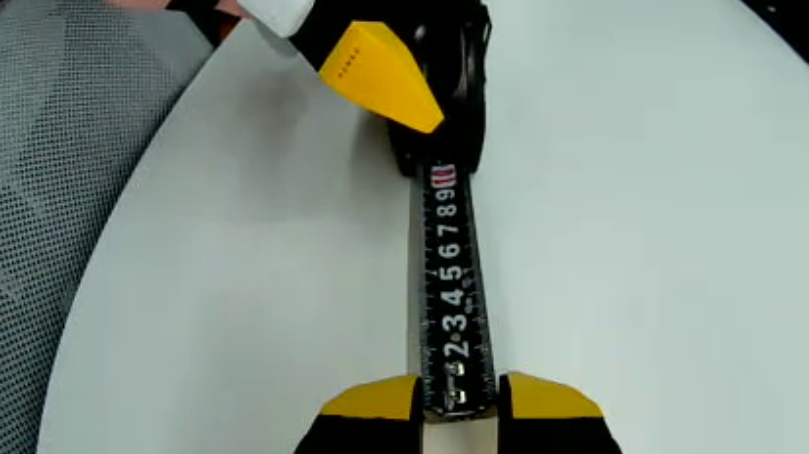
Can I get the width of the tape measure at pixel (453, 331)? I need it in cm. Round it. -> 2 cm
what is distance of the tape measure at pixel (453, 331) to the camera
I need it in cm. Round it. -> 12 cm
